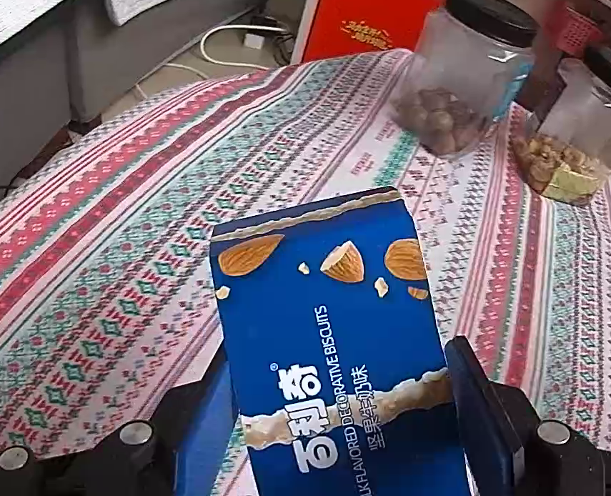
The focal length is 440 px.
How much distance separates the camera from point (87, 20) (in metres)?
0.543

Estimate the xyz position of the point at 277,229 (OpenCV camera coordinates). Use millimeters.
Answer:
(-7, -5, 111)

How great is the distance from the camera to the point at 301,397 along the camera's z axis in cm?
9.8

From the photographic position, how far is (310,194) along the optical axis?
349mm

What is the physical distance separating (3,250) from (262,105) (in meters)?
0.285

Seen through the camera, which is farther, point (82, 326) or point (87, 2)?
point (87, 2)

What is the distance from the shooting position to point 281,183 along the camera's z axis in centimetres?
35.1

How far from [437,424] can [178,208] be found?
258mm

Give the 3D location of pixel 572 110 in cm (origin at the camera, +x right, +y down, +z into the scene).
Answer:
(27.0, -14.1, 37.2)

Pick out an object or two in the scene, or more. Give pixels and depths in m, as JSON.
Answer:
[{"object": "red box", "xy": [375, 5], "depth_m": 0.850}, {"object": "blue biscuit box", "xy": [333, 374], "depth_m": 0.099}, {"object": "patterned tablecloth", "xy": [68, 309], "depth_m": 0.243}]

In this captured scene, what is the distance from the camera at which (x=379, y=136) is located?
43.4 centimetres

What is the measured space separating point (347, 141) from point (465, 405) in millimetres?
354

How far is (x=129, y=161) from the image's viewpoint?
33.0 cm

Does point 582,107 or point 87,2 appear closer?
point 582,107

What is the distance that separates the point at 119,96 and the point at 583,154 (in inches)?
30.07

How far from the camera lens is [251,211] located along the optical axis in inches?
12.78

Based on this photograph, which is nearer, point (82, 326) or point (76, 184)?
point (82, 326)

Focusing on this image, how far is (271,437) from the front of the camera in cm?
9.7
